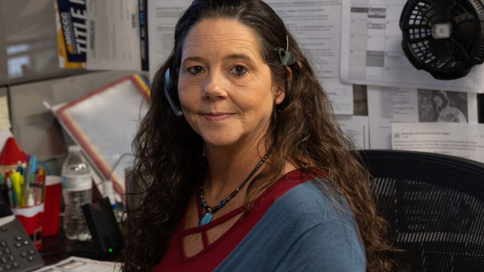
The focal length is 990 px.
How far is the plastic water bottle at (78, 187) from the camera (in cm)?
221.1
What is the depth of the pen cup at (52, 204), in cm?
225.4
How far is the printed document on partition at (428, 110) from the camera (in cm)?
205.9
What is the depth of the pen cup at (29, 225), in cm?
217.2
